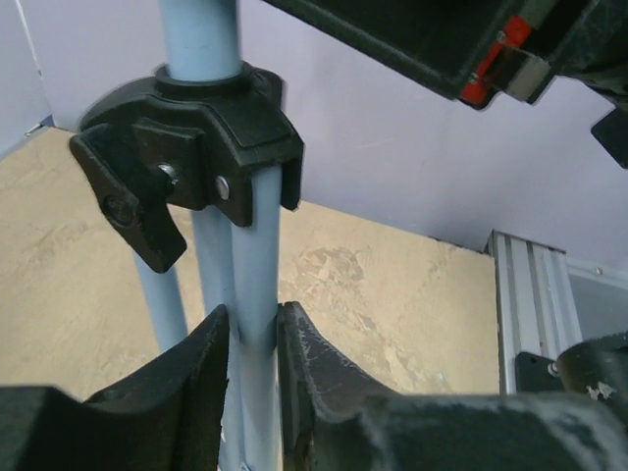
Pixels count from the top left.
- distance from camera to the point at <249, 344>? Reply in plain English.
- The depth is 13.4 cm.
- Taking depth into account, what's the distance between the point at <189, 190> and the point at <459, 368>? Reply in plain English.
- Somewhere around 41.5 cm.
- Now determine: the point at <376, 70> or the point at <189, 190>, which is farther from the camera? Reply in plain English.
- The point at <376, 70>, by depth.
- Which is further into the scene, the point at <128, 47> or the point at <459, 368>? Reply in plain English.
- The point at <128, 47> is farther.
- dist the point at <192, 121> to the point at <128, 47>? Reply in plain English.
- ~56.3 cm
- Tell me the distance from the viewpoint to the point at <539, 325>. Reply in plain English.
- The point at <539, 325> sits about 50.7 cm away.
